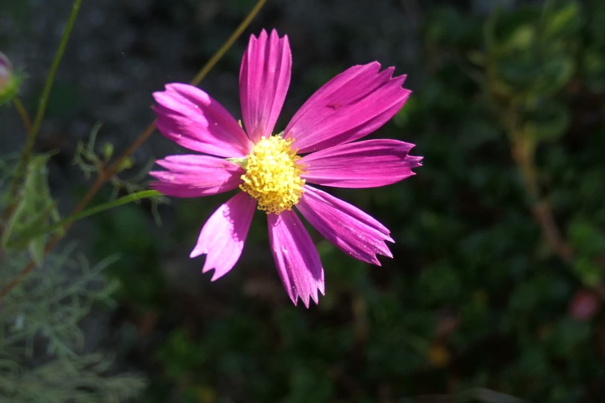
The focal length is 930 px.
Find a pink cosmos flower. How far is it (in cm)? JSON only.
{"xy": [285, 162], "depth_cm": 23.4}
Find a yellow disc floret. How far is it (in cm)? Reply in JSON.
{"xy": [273, 175], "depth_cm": 22.7}
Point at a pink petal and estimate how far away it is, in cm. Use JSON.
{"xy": [347, 108], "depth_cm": 22.0}
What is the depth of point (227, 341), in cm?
33.4
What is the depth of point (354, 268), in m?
0.33
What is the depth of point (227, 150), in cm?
22.0
